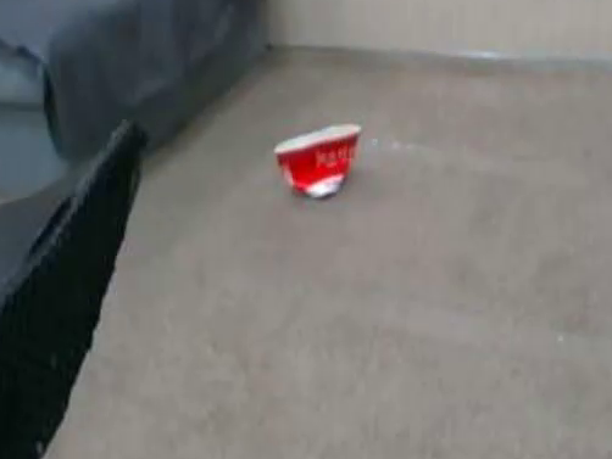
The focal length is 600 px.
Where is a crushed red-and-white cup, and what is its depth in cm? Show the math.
Position in the image: (316, 160)
Edges: (285, 175), (355, 153)
Size in the image = sqrt((355 - 285)^2 + (175 - 153)^2) = 73 px
Actual size: about 13.3 cm
Distance from the camera = focal length * actual size / size in the image = 600 * 13.3 / 73 = 109.3 cm
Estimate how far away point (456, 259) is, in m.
0.917
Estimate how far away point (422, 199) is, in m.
1.060
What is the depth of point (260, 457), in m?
0.678
